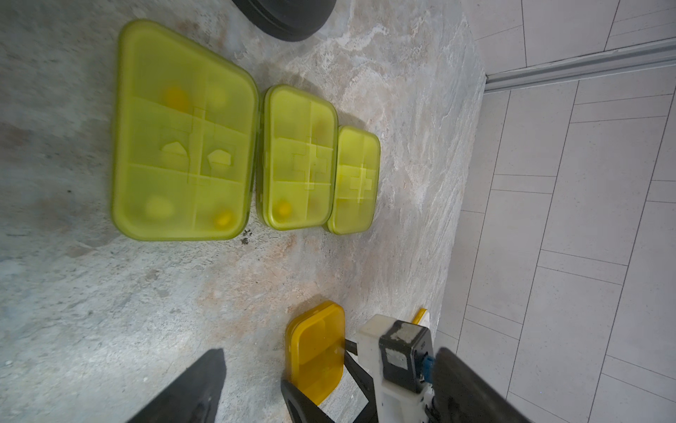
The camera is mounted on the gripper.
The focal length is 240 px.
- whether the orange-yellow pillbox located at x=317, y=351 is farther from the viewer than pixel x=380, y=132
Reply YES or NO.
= NO.
